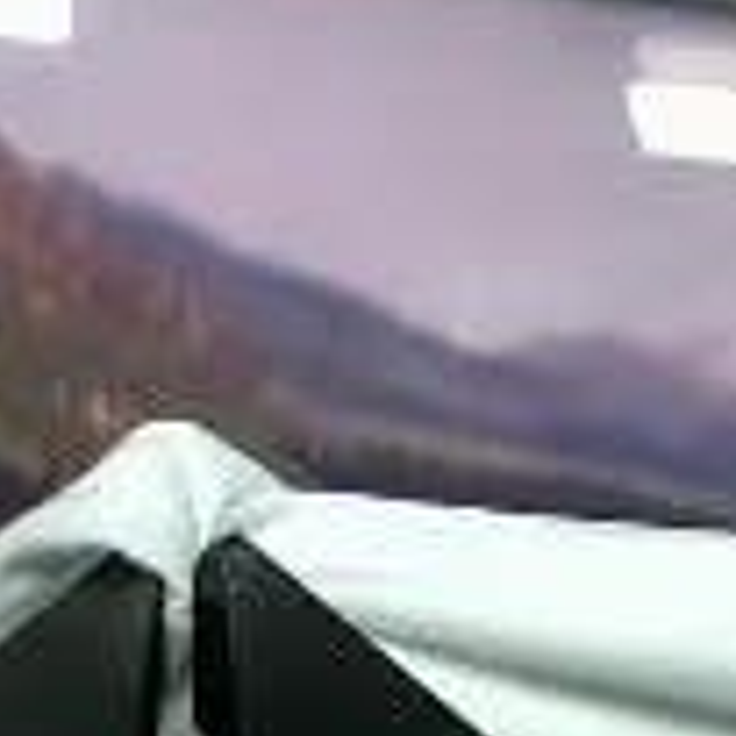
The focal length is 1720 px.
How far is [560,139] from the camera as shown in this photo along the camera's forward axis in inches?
39.43

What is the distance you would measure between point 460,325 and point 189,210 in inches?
6.02

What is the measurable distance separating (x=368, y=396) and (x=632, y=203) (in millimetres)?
219

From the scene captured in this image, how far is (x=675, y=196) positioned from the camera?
39.30 inches

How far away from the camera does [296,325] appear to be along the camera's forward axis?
0.885 meters

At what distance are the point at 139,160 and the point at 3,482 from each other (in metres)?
0.211

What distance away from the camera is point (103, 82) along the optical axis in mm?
921

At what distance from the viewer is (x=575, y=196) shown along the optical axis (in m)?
0.979

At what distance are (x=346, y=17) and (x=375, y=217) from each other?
0.483 feet

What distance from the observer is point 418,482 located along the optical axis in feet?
2.753

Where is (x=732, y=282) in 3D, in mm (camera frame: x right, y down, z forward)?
(199, -48, 974)

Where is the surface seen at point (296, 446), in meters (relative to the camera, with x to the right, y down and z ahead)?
(-0.035, 0.038, 0.841)

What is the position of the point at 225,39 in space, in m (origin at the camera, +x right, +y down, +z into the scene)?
(-0.081, -0.188, 0.975)

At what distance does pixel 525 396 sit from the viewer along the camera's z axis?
0.897 metres

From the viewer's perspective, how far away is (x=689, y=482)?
881 millimetres

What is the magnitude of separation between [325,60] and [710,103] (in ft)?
0.772

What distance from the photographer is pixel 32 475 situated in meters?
0.775

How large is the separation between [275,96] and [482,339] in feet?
0.609
